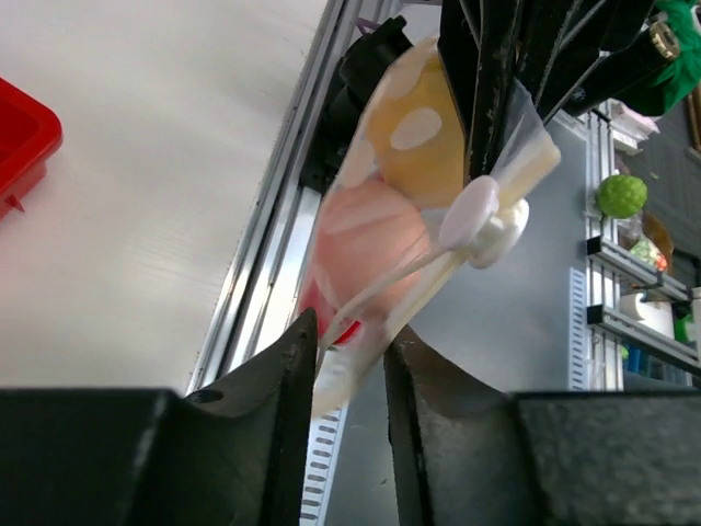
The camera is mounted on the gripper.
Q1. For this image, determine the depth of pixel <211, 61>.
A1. Depth: 47 cm.

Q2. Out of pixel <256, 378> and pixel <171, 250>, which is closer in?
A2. That's pixel <256, 378>.

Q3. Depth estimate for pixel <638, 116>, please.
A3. That's 257 cm.

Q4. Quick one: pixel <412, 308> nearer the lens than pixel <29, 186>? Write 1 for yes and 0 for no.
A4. 1

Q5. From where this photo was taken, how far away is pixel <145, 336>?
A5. Depth: 37 cm.

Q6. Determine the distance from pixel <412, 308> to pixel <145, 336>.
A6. 32 cm or so.

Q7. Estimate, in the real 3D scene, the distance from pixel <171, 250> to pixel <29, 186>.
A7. Estimated: 12 cm.

